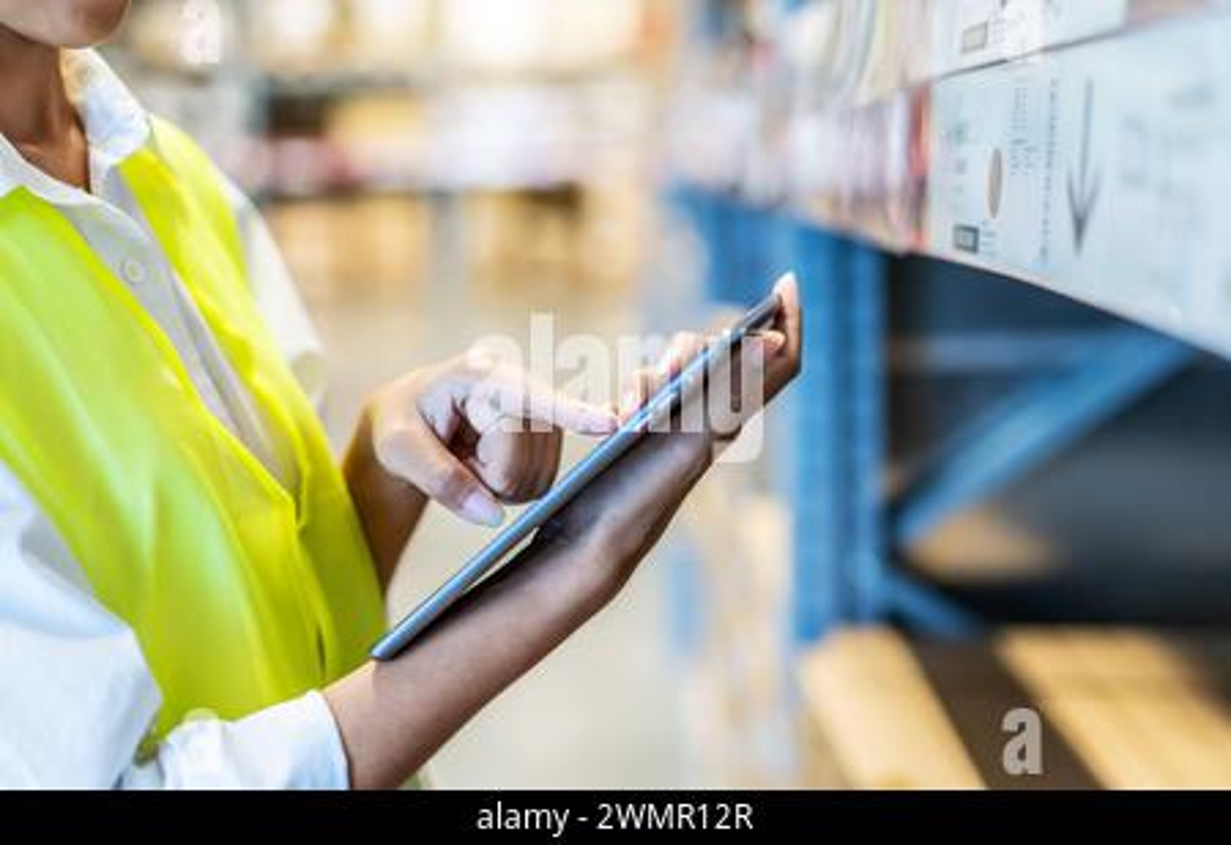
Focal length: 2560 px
please estimate depth for the tablet
Report lengths in inches. Digits only.
=> 44.9
What is the longest dimension of the tablet? Report lengths in inches. Digits only.
=> 9.4
